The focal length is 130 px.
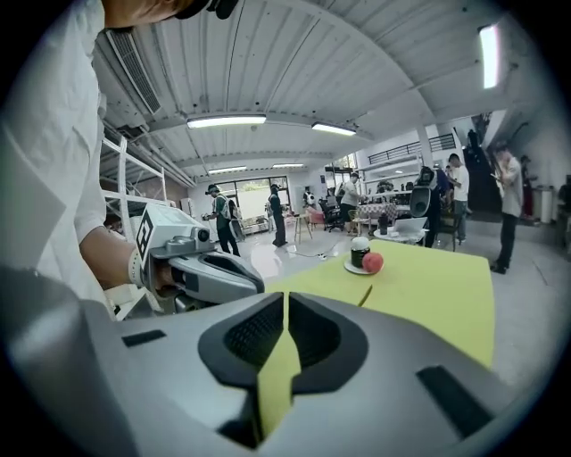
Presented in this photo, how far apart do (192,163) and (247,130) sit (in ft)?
4.931

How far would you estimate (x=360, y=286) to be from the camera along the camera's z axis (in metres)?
0.354

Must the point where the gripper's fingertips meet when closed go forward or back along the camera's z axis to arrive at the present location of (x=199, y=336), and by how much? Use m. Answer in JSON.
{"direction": "back", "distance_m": 0.066}

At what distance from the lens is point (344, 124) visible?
2197 millimetres

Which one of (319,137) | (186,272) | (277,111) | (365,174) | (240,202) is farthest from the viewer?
(240,202)

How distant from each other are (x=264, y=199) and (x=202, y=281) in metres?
4.240

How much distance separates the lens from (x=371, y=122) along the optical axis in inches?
82.02

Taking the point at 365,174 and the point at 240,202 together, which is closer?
the point at 365,174

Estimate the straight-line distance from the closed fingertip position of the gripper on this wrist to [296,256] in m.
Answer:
2.308

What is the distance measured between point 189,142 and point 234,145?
93.6cm

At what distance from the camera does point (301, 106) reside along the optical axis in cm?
168.5

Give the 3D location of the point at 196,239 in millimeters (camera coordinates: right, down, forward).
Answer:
(-119, 19, 157)

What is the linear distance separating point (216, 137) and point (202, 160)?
68.4 cm

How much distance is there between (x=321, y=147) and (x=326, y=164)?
832mm

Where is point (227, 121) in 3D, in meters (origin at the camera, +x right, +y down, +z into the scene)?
(-0.746, -1.287, 1.349)

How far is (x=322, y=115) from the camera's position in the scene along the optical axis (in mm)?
1960

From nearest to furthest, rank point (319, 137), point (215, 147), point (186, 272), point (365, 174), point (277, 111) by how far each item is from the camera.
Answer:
point (186, 272) → point (277, 111) → point (215, 147) → point (319, 137) → point (365, 174)

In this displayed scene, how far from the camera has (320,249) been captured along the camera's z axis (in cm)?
245.8

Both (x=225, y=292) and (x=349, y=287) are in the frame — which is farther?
(x=349, y=287)

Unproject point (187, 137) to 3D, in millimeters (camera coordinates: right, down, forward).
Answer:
(-1668, -1468, 1718)

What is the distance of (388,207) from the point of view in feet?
7.184

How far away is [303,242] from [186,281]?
9.831 feet

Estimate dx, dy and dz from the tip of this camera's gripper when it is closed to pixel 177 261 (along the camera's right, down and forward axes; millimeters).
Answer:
(-105, -16, 7)

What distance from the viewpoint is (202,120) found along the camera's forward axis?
116.2 centimetres

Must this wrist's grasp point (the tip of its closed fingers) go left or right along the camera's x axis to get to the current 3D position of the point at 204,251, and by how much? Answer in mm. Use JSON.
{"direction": "left", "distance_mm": 107}

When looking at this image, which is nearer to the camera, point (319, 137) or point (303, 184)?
point (319, 137)

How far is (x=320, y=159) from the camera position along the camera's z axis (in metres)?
3.827
